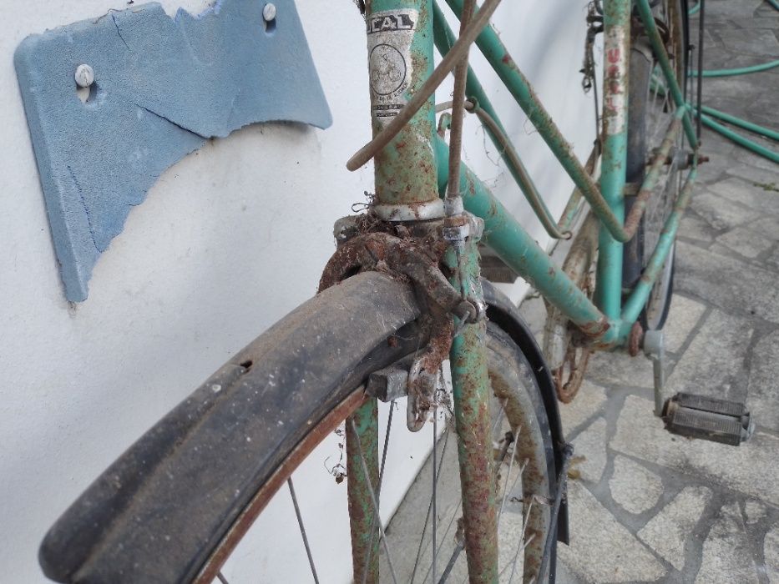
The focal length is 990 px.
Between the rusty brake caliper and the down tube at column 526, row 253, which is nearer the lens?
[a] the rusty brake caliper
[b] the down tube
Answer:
[a] the rusty brake caliper
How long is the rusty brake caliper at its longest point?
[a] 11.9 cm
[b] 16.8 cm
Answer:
[a] 11.9 cm
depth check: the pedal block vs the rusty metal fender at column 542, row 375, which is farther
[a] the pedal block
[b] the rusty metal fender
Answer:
[a] the pedal block
